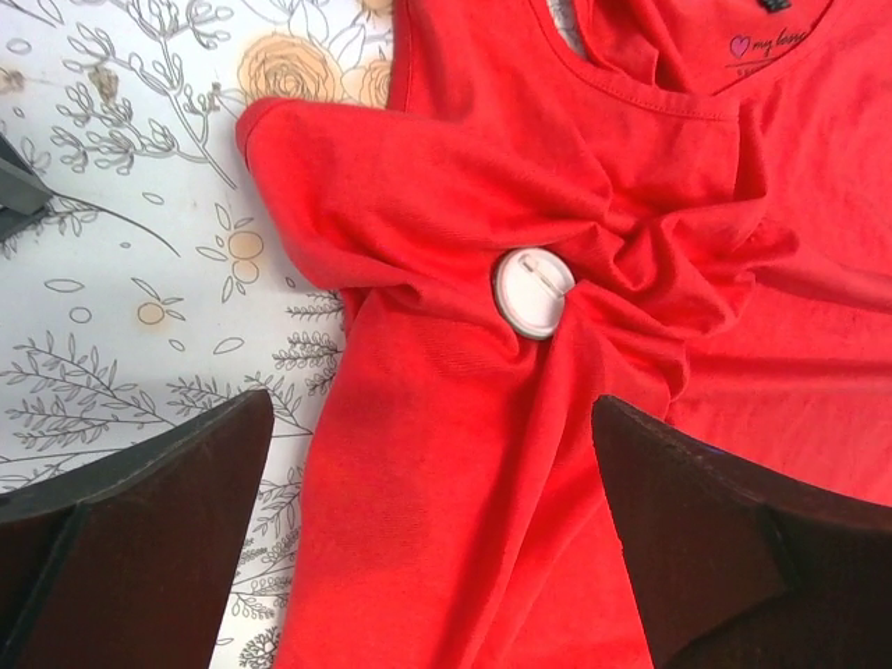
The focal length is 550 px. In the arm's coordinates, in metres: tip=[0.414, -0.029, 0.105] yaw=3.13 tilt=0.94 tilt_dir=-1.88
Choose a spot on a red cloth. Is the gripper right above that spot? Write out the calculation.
Red cloth: at (719, 229)
Where the gripper would land: (367, 387)
Gap right in the image ≈ 0.161 m
Gap up in the image ≈ 0.072 m
Image right, in the arm's axes = (cos(yaw), sin(yaw)) = (cos(3.13), sin(3.13)) = (-1.000, 0.012)
Image up, in the arm's axes = (-sin(yaw), cos(yaw)) = (-0.012, -1.000)
Move = gap right × image right + gap up × image up = 0.161 × (-1.000, 0.012) + 0.072 × (-0.012, -1.000) = (-0.162, -0.070) m
Target = tip + move = (0.414, -0.029) + (-0.162, -0.070) = (0.252, -0.099) m
Distance to move = √((-0.162)² + (-0.070)²) = 0.176 m
Lined up (within 0.02 m)? 0.176 ≥ 0.02, so no
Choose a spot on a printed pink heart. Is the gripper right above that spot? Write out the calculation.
Printed pink heart: at (742, 42)
Where the gripper would land: (367, 387)
Gap right in the image ≈ 0.202 m
Gap up in the image ≈ 0.179 m
Image right, in the arm's axes = (cos(yaw), sin(yaw)) = (cos(3.13), sin(3.13)) = (-1.000, 0.012)
Image up, in the arm's axes = (-sin(yaw), cos(yaw)) = (-0.012, -1.000)
Move = gap right × image right + gap up × image up = 0.202 × (-1.000, 0.012) + 0.179 × (-0.012, -1.000) = (-0.204, -0.177) m
Target = tip + move = (0.414, -0.029) + (-0.204, -0.177) = (0.210, -0.206) m
Distance to move = √((-0.204)² + (-0.177)²) = 0.270 m
Lined up (within 0.02 m)? 0.270 ≥ 0.02, so no
